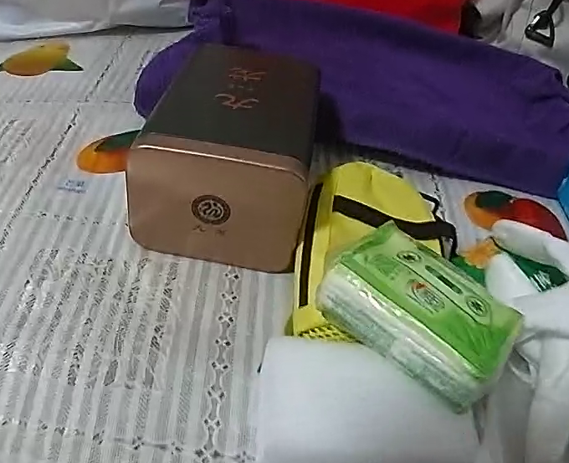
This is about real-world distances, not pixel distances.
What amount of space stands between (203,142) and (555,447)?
201 mm

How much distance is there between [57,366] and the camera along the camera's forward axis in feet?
0.636

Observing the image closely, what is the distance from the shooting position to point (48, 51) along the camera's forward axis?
40.1 cm

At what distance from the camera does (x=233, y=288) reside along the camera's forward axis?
24.2cm

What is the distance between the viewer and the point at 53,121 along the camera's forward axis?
32.8 cm

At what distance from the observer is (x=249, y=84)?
0.859 ft

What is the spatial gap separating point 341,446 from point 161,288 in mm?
117

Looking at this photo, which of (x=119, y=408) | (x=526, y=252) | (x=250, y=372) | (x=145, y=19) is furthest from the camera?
(x=145, y=19)

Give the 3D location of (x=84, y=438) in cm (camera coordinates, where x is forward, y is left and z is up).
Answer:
(17.4, 7.7, -7.7)

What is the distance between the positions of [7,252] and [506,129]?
38.0 cm

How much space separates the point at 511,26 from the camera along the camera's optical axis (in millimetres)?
491

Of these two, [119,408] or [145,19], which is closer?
[119,408]

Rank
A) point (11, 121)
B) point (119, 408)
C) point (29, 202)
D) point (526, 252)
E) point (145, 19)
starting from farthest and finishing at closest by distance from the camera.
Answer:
point (145, 19) > point (11, 121) > point (29, 202) > point (526, 252) > point (119, 408)

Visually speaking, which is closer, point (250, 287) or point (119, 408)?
point (119, 408)

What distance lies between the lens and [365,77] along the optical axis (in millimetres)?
428

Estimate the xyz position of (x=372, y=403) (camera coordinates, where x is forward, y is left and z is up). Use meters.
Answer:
(0.170, -0.031, -0.059)

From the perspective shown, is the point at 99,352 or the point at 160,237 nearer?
the point at 99,352

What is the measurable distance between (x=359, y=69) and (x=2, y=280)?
13.28 inches

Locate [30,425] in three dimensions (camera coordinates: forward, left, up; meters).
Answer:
(0.173, 0.100, -0.073)

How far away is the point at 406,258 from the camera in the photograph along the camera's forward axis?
19.7 centimetres

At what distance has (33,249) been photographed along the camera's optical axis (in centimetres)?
24.1

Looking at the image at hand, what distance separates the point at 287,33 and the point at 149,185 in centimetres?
29.7

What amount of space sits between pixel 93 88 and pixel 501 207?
30.5 centimetres
